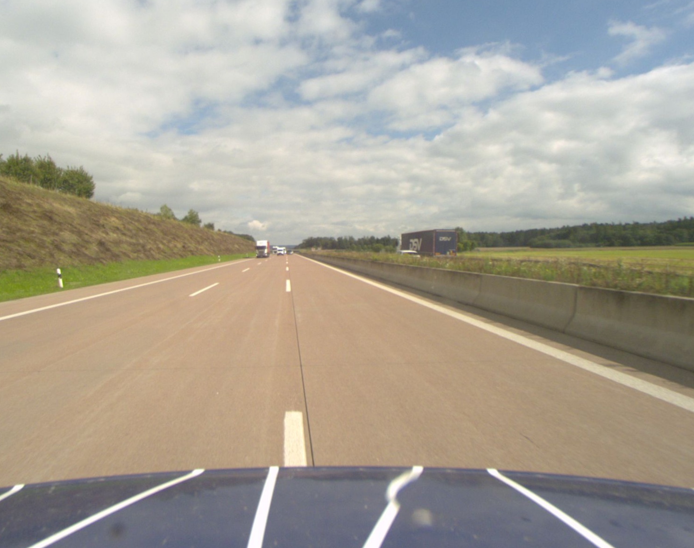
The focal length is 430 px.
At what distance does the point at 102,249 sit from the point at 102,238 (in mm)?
4471

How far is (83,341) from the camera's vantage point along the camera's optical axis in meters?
7.60

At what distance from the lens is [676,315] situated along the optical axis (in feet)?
19.7

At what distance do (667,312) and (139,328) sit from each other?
29.9 ft

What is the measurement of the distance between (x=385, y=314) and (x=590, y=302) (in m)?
4.41

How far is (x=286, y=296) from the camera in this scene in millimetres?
14961

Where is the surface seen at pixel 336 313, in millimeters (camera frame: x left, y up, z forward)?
(358, -1001, 10977)

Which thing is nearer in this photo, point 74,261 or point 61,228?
point 74,261

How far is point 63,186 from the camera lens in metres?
56.1

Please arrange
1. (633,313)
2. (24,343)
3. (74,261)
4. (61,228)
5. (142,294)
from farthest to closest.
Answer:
(61,228)
(74,261)
(142,294)
(24,343)
(633,313)

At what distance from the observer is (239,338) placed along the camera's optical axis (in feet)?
26.2

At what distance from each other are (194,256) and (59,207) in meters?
26.4

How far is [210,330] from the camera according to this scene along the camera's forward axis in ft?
28.7

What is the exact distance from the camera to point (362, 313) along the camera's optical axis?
11.0 metres

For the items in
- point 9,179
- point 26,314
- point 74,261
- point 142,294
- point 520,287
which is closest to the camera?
point 520,287

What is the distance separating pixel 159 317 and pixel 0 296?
12019 millimetres

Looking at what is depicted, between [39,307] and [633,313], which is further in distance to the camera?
[39,307]

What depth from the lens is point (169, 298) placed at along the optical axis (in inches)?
570

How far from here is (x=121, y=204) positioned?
6437cm

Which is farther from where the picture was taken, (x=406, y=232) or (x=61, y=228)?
(x=406, y=232)

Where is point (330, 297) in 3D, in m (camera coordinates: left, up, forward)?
(0.70, -0.77, 14.70)

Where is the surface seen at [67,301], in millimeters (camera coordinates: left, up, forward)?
(10278, -1051, 14167)

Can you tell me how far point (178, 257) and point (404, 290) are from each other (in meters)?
46.0
